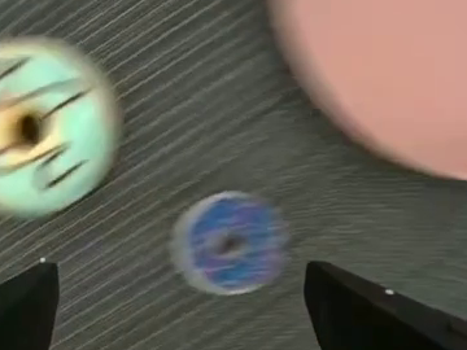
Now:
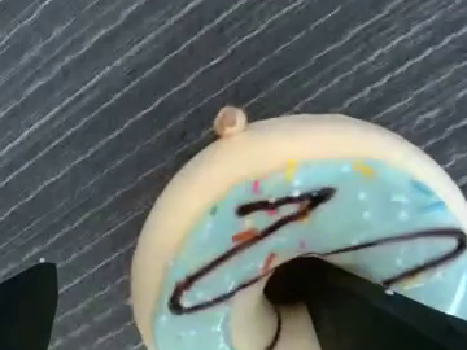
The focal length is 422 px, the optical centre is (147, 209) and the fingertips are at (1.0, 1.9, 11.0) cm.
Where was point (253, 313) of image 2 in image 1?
[0, 130]
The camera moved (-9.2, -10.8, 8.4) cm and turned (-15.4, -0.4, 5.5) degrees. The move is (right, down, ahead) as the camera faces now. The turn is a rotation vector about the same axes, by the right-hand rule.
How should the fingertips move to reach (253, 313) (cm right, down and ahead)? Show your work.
Same point in image 1: (0, 130)
Lens distortion: small
With the camera's turn undone = (0, 130) rotated by (15.4, 0.4, -5.5) degrees = (-23, 20)
Shift in y = 20 − 313 = -293 px
Pixels from centre = 20 − 209 = -189 px
Depth = (focal length × move down − pixels from centre × move ahead) / shift = (422 × (-10.8) − (-189) × 8.4) / (-293) = (-4557.6 − (-1587.6)) / (-293) = -2970 / (-293) = 10.1 cm
Right of the camera = (x − centre x) × depth / focal length = (253 − 147) × 10.1 / 422 = 2.5 cm
Down from the camera = (y − centre y) × depth / focal length = (313 − 209) × 10.1 / 422 = 2.5 cm
From the fingertips = (right, down, depth) − fingertips = (2.5, 2.5, 10.1) − (1.0, 1.9, 11.0) = (1.5, 0.6, -0.9) cm
If I closed now, would that point be between the fingertips? yes
